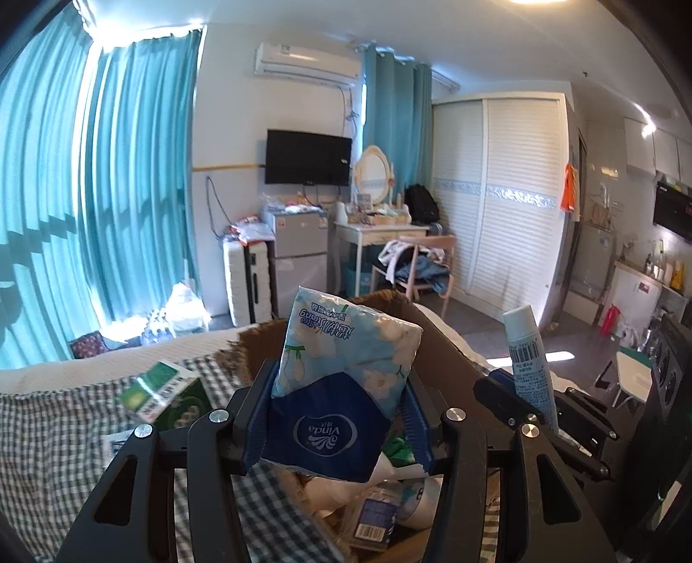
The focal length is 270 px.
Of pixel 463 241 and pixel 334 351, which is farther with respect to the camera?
pixel 463 241

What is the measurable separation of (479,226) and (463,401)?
230.6 cm

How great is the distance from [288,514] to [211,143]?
205.8 centimetres

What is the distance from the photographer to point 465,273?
7.766ft

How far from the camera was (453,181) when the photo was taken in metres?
2.24

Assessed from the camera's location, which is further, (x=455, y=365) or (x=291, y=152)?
(x=291, y=152)

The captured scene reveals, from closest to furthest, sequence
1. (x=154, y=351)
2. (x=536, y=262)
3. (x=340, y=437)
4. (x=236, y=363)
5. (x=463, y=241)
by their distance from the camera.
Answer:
(x=340, y=437), (x=236, y=363), (x=154, y=351), (x=536, y=262), (x=463, y=241)

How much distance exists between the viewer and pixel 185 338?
0.50 m

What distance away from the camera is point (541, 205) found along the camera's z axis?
1.53 metres

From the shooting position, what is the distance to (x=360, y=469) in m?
0.09

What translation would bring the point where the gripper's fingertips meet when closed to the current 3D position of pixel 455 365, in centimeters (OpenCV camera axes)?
(14.7, 4.8, 16.5)

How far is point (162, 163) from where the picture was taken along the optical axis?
1.46 m

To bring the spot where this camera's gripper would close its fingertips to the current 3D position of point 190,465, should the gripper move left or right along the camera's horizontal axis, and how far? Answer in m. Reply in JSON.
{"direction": "left", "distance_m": 0.038}

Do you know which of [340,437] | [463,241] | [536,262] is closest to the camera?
[340,437]

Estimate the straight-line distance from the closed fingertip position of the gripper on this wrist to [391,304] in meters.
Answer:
0.24

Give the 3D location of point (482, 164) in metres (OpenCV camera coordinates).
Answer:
(1.322, -1.192, 1.904)

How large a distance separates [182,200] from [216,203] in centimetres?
26.5

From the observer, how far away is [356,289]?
211.8cm

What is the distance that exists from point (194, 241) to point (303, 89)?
1.48m

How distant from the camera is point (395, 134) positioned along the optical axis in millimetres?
2123

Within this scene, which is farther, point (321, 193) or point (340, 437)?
point (321, 193)

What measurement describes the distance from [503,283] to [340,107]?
2.07 metres

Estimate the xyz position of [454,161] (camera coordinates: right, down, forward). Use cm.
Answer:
(116.4, -132.5, 216.5)

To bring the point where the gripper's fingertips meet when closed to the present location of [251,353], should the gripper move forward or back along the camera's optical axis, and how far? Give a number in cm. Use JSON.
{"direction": "forward", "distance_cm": 12.8}

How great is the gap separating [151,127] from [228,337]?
189.3 centimetres

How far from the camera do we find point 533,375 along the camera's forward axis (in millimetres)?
120

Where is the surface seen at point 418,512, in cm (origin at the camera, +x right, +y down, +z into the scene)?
(8.6, 22.0, 19.8)
